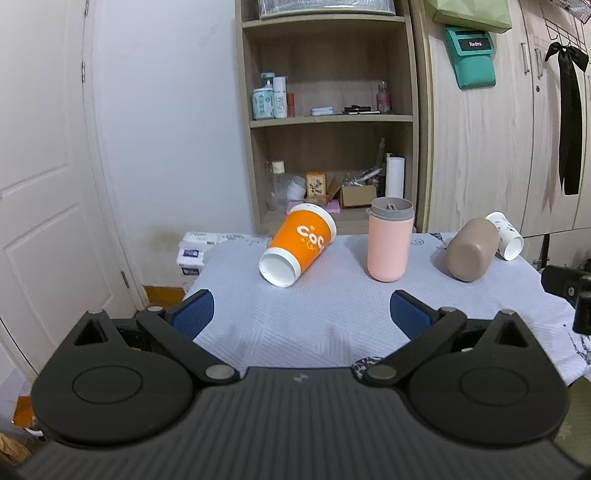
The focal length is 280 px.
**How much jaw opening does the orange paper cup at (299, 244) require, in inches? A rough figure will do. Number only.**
3

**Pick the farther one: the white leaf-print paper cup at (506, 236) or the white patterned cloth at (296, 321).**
white leaf-print paper cup

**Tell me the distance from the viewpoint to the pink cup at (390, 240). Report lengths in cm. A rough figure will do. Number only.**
36

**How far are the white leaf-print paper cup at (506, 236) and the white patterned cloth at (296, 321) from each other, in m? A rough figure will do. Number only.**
0.39

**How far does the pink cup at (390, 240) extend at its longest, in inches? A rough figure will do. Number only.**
5

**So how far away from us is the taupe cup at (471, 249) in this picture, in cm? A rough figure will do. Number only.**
34

